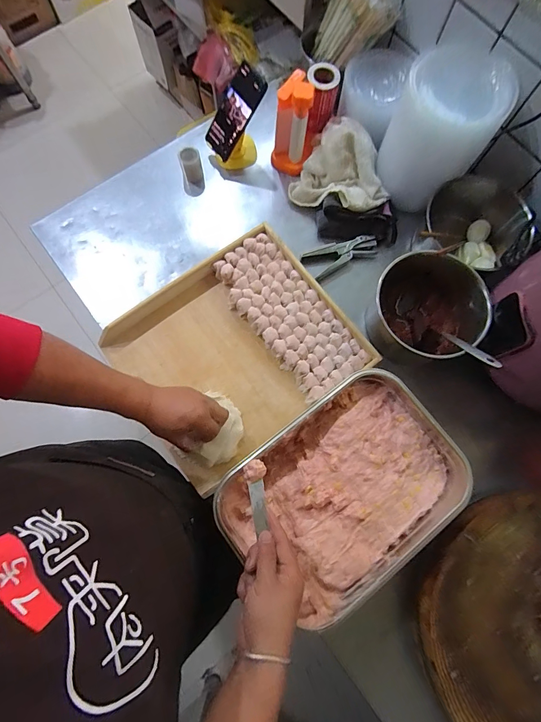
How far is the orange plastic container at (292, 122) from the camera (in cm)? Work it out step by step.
Opposite edges: (298, 68), (288, 175)
Real size ≈ 21.6 cm
Apparent size = √((298 - 288)² + (175 - 68)²) = 107 px
Focal length ≈ 350 px
Distance = focal length × real size / apparent size = 350 × 21.6 / 107 = 70.7 cm
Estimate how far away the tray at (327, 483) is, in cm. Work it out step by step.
Opposite edges: (237, 557), (418, 401)
Real size ≈ 37.7 cm
Apparent size = √((418 - 237)² + (557 - 401)²) = 239 px
Distance = focal length × real size / apparent size = 350 × 37.7 / 239 = 55.2 cm
